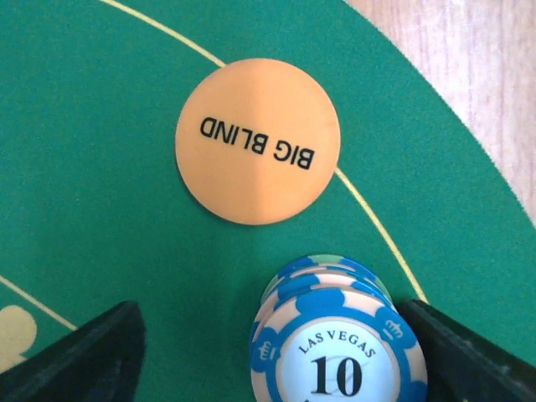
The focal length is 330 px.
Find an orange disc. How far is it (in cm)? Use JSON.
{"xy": [257, 140], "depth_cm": 9.5}
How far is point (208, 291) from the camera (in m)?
0.102
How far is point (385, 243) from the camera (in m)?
0.096
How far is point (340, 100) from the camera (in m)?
0.096
